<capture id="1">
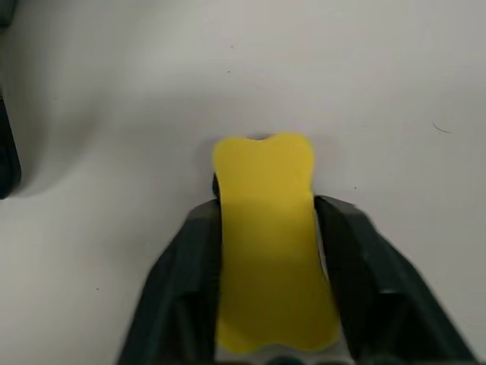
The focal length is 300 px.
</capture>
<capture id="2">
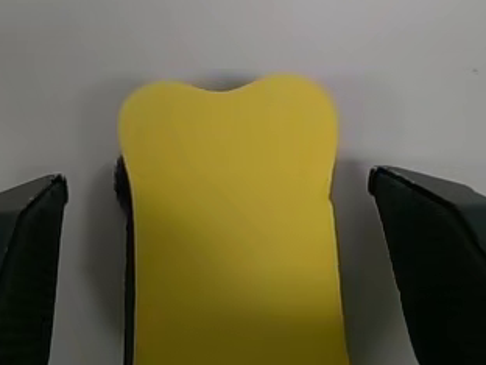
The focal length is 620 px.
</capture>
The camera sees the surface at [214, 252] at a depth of 9.2 cm.
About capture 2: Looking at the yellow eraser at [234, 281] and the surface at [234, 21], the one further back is the surface at [234, 21].
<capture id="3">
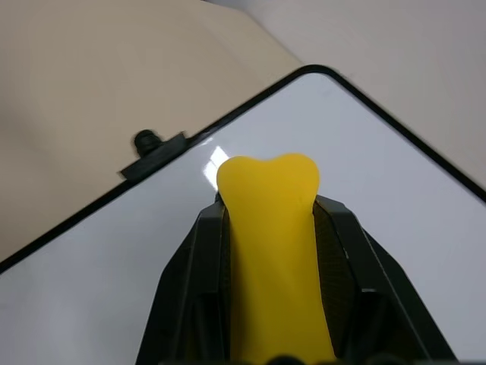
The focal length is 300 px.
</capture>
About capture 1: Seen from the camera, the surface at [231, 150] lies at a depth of 9.6 cm.
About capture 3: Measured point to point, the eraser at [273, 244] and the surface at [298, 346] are 2.7 cm apart.
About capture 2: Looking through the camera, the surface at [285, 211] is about 9.9 cm away.
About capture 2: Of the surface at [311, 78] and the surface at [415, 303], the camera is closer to the surface at [415, 303].
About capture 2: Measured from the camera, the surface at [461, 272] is 8.0 cm away.
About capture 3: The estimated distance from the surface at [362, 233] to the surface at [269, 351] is 3.9 cm.
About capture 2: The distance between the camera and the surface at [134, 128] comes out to 9.9 cm.
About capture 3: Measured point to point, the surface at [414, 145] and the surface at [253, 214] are 8.1 cm apart.
